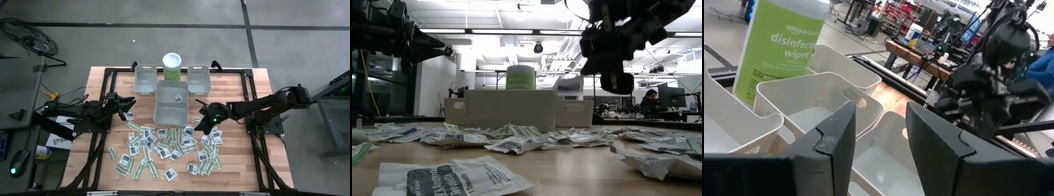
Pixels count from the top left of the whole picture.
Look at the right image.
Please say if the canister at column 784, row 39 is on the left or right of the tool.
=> Left
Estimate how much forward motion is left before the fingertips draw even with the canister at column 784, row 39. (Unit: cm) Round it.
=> 22 centimeters
